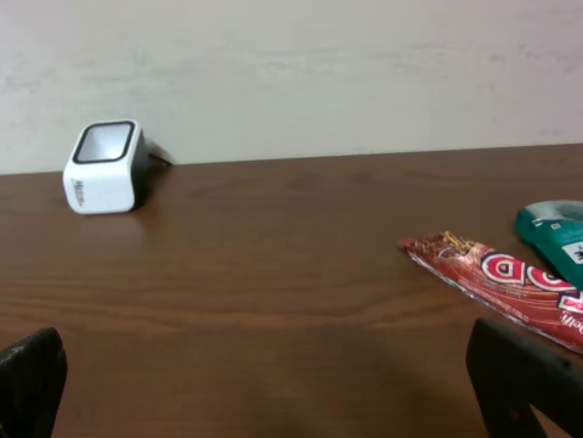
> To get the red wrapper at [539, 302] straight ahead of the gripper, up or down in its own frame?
Down.
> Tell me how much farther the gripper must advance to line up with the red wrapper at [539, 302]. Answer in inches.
Approx. 6 inches.
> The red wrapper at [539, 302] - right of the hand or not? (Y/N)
Y.
